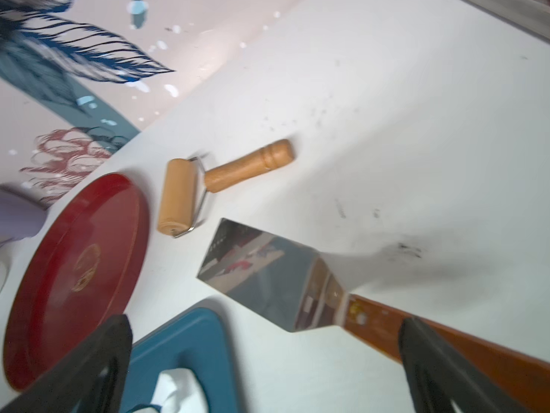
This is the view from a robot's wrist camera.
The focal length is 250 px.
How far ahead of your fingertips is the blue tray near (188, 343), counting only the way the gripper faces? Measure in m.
0.100
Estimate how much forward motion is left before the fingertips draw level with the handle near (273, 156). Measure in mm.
204
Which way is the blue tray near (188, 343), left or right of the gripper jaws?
left
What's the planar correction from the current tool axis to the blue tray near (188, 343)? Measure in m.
left 0.091; down 0.162
